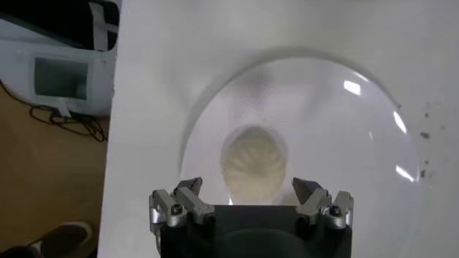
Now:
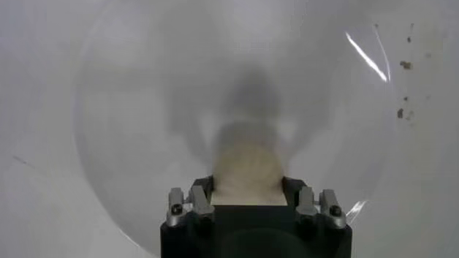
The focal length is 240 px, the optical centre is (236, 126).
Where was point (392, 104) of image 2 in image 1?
[416, 168]
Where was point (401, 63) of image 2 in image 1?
[421, 133]
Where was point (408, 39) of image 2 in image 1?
[426, 115]
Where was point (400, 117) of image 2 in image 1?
[422, 176]
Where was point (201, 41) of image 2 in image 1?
[268, 124]
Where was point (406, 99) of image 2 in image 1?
[426, 162]
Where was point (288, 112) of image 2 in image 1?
[333, 176]
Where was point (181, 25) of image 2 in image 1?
[254, 114]
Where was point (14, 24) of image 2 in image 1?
[135, 117]
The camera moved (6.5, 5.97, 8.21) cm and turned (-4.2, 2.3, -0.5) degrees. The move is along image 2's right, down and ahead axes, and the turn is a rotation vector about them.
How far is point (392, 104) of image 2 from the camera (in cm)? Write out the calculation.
Match in image 1: (416, 168)
Lens distortion: small
Without the rotation = (416, 168) rotated by (4.2, -2.3, 0.5) degrees = (399, 151)
Disparity in y = 151 - 104 = 47 px
Pixels from centre = 151 - 126 = 25 px
Depth = (focal length * move down - pixels from centre * move ahead) / disparity = (240 * 5.97 - 25 * 8.21) / 47 = (1432.8 - 205.25) / 47 = 1227.55 / 47 = 26.1 cm
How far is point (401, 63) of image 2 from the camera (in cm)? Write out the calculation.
Match in image 1: (421, 133)
Lens distortion: small
Without the rotation = (421, 133) rotated by (4.2, -2.3, 0.5) degrees = (406, 117)
Disparity in y = 117 - 63 = 54 px
Pixels from centre = 117 - 126 = -9 px
Depth = (focal length * move down - pixels from centre * move ahead) / disparity = (240 * 5.97 - (-9) * 8.21) / 54 = (1432.8 - (-73.89)) / 54 = 1506.69 / 54 = 27.9 cm
